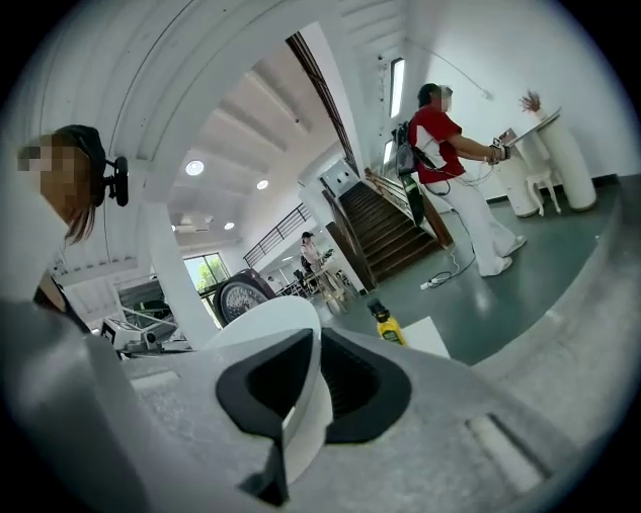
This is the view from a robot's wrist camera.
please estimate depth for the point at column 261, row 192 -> Relative to the camera, the point at column 261, row 192 sits at a depth of 623.2 cm.
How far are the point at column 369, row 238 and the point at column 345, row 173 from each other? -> The vector from the point at column 369, row 238 to the point at column 345, row 173 has a length of 376.7 cm.
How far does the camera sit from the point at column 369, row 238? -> In this image, the depth of the point at column 369, row 238 is roughly 324.3 cm.
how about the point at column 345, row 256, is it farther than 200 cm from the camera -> Yes.
